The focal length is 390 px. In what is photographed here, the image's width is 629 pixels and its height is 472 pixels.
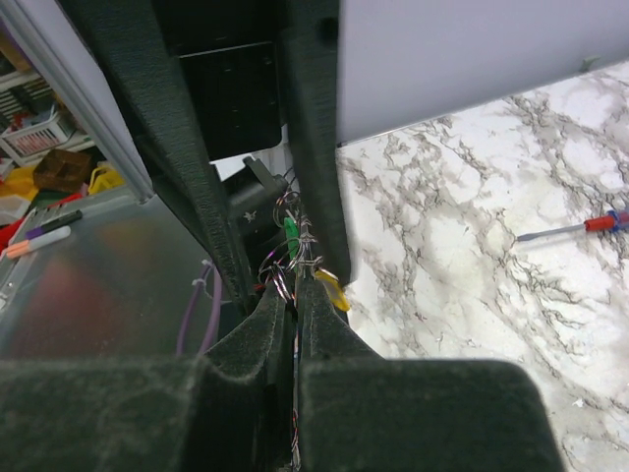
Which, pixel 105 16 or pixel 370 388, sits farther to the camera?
pixel 105 16

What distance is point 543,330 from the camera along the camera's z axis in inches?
14.38

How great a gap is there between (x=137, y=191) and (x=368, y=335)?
1.748ft

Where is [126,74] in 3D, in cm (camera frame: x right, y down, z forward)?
(-5.3, -4.6, 10.6)

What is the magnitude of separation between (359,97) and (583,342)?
0.508m

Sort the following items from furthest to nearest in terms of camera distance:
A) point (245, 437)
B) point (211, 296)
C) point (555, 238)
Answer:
point (211, 296)
point (555, 238)
point (245, 437)

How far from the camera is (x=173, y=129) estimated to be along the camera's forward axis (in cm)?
11.2

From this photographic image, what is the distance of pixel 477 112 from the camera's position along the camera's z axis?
2.093ft

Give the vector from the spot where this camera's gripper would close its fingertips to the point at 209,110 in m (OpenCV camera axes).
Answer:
(-0.038, -0.071, 0.006)

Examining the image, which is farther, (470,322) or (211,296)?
(211,296)

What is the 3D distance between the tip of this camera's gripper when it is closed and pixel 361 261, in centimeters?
34.4

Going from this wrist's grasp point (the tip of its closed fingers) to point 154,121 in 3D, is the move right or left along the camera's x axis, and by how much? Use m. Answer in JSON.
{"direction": "left", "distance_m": 0.041}

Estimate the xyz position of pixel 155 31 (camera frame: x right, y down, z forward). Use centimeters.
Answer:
(-4.5, -5.8, 10.6)

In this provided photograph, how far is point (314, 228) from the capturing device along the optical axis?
14.2 cm

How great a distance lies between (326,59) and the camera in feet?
0.399

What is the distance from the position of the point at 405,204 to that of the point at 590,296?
0.242 metres

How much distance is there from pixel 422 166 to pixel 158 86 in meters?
0.517

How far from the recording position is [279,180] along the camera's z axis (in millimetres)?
422

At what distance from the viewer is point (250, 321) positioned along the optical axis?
9.9cm

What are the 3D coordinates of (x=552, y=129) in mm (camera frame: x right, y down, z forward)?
(345, -160, 558)

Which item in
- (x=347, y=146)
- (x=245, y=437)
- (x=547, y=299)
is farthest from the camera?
(x=347, y=146)

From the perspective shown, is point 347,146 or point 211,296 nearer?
point 211,296

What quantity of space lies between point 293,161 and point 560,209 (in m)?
0.427

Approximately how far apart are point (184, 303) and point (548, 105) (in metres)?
0.624

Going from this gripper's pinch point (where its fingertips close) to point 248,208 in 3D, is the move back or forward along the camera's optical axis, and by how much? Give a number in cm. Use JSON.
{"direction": "forward", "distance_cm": 25.5}

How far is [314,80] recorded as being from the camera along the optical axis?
4.77 inches

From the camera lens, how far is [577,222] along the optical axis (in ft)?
1.439
